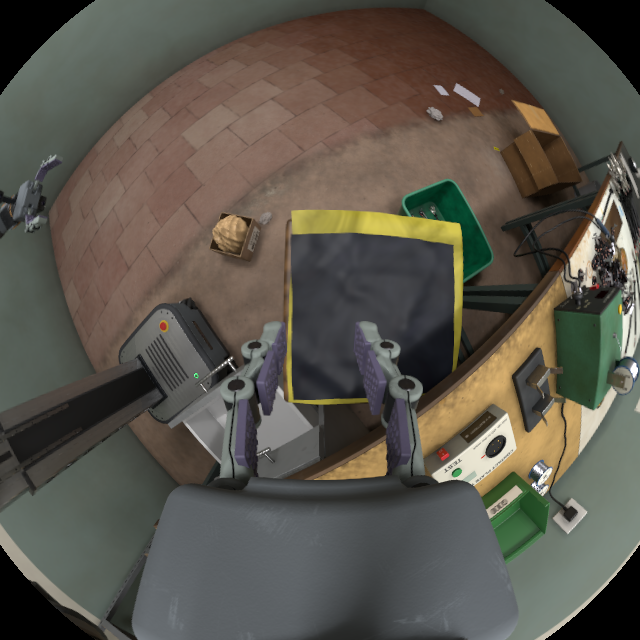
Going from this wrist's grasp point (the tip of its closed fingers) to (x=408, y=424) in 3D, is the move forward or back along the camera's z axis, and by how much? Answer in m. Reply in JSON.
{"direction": "back", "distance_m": 0.064}

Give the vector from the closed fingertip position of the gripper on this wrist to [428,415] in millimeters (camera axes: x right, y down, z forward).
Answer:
(146, 110, 138)

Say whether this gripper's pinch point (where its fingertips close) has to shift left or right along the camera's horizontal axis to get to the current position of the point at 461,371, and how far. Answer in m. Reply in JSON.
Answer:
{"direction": "right", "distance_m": 0.198}

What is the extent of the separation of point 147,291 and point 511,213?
6.913 feet

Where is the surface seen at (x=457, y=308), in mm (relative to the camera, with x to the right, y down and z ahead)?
(282, -24, 426)

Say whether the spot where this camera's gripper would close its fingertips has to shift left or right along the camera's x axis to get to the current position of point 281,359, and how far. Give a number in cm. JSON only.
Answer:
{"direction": "left", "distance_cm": 2.3}

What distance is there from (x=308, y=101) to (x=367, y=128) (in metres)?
0.378

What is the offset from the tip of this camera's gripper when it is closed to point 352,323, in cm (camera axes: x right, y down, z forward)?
(5.9, -1.2, 28.8)

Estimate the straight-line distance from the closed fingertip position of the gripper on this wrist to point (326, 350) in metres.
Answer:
0.297

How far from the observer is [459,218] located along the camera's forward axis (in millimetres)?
878

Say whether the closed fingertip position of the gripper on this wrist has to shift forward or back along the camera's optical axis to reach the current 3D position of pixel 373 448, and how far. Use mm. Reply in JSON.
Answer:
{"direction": "forward", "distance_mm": 142}

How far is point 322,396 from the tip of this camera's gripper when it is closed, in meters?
0.328

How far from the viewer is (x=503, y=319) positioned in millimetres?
1033

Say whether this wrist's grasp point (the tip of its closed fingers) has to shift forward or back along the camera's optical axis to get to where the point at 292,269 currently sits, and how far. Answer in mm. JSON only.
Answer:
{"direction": "forward", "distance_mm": 277}

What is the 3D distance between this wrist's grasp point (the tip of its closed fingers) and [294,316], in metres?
0.291

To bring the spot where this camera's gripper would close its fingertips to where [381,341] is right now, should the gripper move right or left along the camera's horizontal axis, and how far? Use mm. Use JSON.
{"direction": "right", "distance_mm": 33}

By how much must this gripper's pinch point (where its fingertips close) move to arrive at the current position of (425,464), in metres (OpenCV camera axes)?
(0.151, 0.189, 0.132)

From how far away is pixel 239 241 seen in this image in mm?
837

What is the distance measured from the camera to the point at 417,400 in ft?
0.293

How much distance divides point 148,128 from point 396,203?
1.681m
